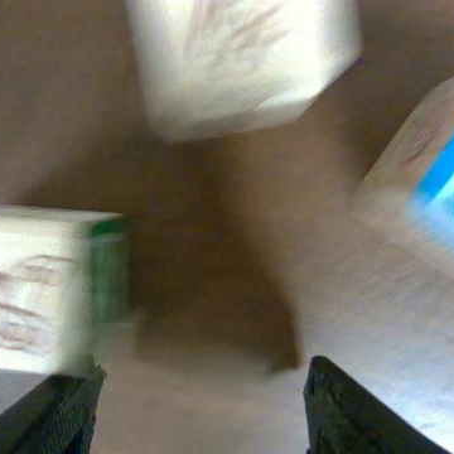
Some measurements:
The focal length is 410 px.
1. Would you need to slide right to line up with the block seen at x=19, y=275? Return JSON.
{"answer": false}
